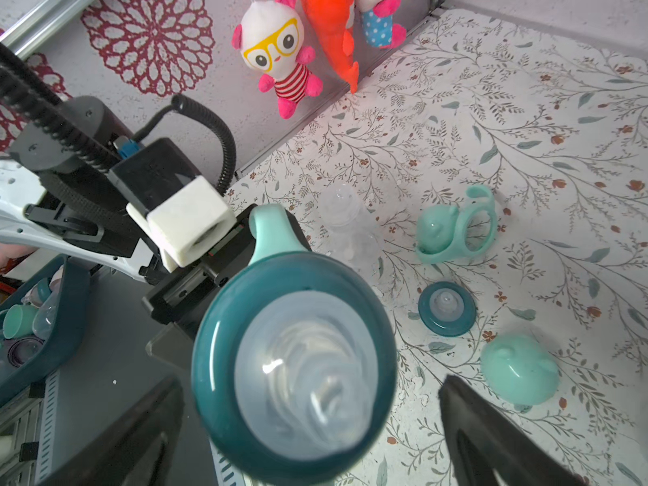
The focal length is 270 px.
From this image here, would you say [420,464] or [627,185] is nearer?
[420,464]

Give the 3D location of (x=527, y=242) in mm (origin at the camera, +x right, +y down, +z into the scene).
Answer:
(271, -1, 376)

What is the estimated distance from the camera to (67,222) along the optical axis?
0.722ft

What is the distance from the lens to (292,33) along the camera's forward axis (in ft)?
1.57

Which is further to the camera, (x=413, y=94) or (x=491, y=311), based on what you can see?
(x=413, y=94)

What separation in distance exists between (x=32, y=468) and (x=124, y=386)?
0.23 m

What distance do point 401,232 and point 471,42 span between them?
0.43 metres

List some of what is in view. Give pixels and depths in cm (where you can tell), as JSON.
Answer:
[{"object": "teal collar", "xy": [292, 365]}, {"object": "mint dome cap", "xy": [519, 367], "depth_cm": 28.4}]

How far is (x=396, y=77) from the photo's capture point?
23.53 inches

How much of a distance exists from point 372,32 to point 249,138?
1.183 ft

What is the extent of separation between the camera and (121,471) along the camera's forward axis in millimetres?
63

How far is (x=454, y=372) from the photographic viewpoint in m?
0.34

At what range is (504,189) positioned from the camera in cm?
41.6

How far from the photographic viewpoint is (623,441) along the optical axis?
276 mm

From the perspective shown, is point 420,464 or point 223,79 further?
point 223,79

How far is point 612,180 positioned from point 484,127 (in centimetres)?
17.9

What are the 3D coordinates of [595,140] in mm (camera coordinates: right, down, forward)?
(384, -135, 400)

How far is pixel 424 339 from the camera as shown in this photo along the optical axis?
36.9 centimetres
